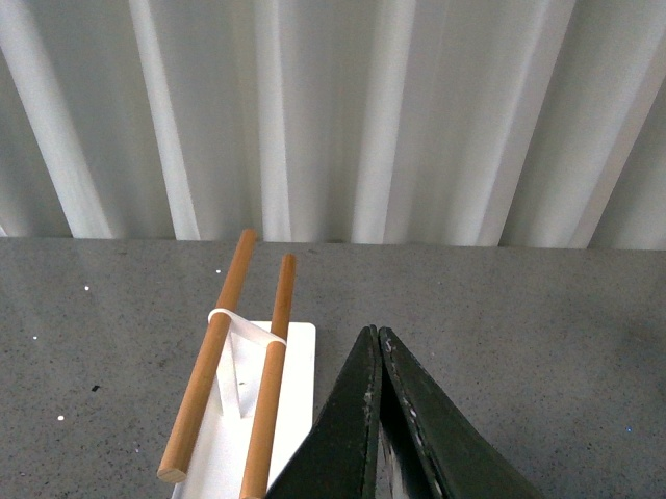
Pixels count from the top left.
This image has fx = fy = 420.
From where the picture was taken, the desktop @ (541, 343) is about fifty centimetres away.
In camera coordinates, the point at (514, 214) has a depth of sixty-nine centimetres.
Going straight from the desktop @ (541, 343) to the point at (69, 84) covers sixty-seven centimetres.
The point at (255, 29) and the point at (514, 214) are forty-eight centimetres apart.
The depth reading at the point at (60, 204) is sixty-two centimetres.
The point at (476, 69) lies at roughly fifty-four centimetres from the camera.
